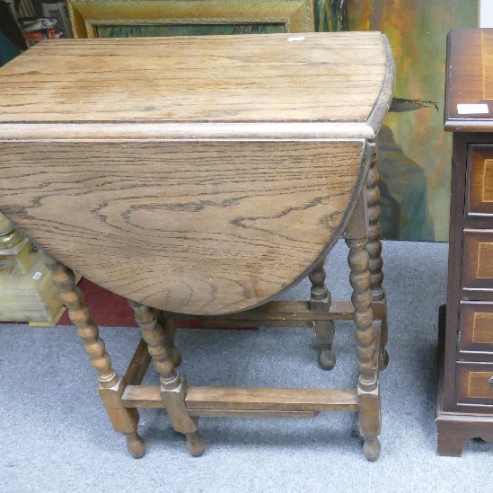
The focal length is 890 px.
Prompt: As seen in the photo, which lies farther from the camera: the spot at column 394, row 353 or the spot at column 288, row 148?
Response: the spot at column 394, row 353

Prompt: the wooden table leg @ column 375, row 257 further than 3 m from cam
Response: no

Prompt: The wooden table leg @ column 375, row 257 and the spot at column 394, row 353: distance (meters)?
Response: 0.30 m

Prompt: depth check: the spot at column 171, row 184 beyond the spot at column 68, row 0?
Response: no

